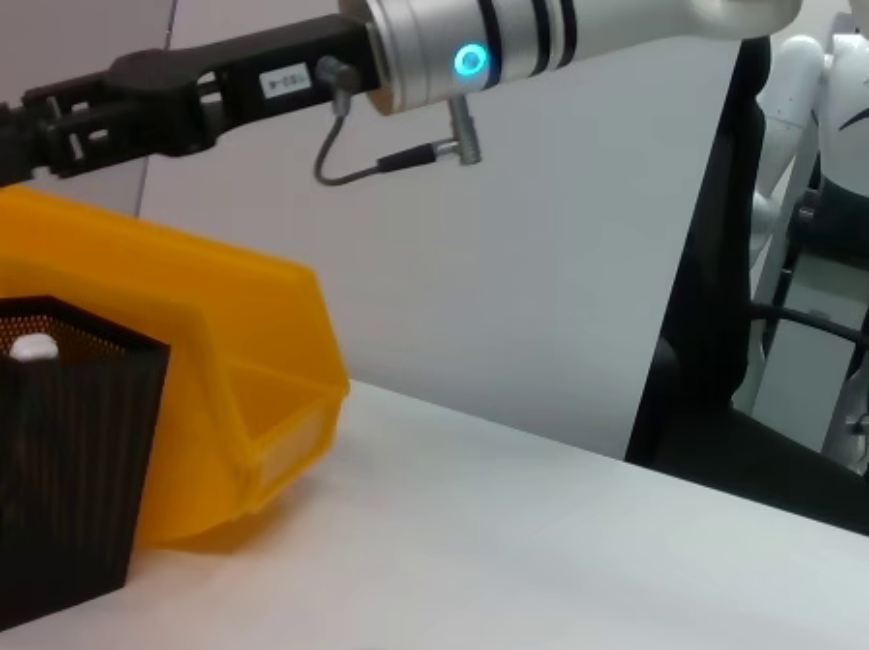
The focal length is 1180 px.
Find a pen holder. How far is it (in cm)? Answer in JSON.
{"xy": [53, 451], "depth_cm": 44.4}
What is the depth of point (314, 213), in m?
0.895
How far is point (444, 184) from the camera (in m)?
0.880
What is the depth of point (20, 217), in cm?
64.6
